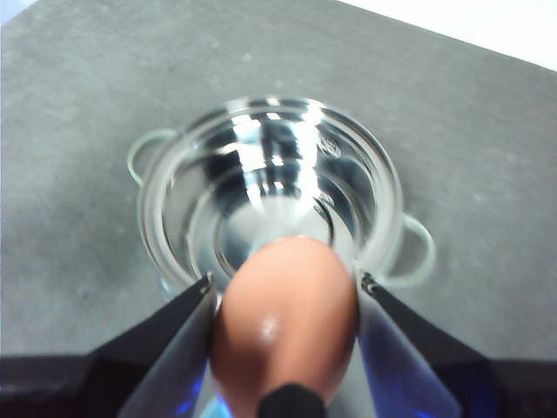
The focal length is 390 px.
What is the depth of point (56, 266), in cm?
47.5
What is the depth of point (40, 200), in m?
0.521
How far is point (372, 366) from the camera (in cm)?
10.8
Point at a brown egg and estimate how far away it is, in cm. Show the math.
Location: (287, 322)
Edge pixels: (214, 327), (356, 327)
Apparent size = 356 − 214 = 142 px
Actual size ≈ 4.1 cm
Depth = focal length × actual size / apparent size = 390 × 4.1 / 142 = 11.3 cm
